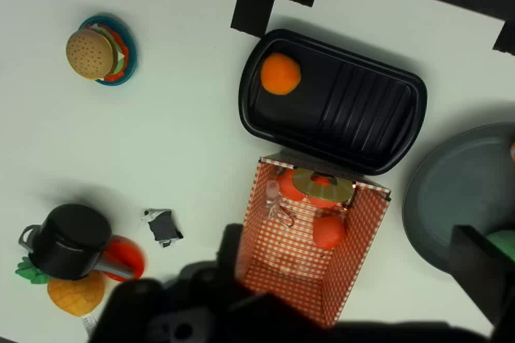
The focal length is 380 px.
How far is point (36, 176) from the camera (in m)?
0.691
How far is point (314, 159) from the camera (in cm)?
59.2
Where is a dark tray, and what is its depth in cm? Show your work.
Position in the image: (347, 118)
Opposite edges: (243, 73), (417, 134)
Apparent span = √((417 - 243)² + (134 - 73)²) = 184 px
Physical span ≈ 25.8 cm
Depth = focal length · physical span / apparent span = 380 · 25.8 / 184 = 53.3 cm
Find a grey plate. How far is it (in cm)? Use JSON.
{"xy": [469, 186], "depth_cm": 57.0}
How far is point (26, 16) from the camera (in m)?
0.572
